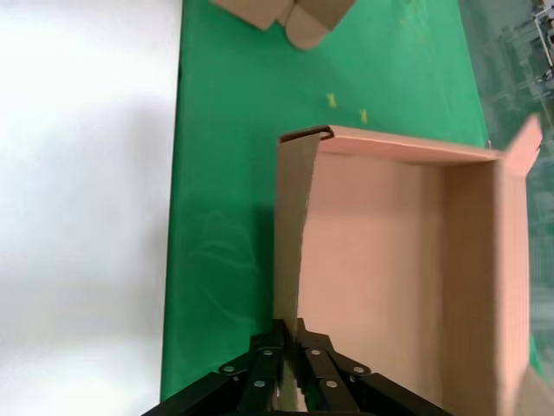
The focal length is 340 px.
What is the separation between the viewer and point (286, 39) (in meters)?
0.333

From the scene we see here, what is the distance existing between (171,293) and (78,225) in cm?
6.6

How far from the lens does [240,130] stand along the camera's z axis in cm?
27.0

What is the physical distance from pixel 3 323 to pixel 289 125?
0.793ft

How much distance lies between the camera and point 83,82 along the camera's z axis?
0.669 feet

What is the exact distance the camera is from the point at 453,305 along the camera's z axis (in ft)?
0.882

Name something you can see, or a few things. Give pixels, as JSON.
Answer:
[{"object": "thin cardboard wall", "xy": [293, 234]}, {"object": "box floor", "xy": [381, 260]}]

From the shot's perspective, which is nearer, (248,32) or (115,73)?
(115,73)

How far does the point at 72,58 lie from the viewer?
20.3cm

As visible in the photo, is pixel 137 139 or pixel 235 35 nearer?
pixel 137 139

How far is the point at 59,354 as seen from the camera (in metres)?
0.167

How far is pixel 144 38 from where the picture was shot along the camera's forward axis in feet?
0.776

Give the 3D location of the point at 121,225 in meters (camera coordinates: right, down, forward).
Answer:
(-0.093, 0.010, 0.200)

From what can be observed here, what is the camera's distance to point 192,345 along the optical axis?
8.19 inches

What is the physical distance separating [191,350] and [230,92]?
19.3cm

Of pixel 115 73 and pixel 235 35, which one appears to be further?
pixel 235 35

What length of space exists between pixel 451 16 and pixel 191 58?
64.2cm

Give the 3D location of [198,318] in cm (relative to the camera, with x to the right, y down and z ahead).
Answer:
(-5.1, 6.9, 21.4)
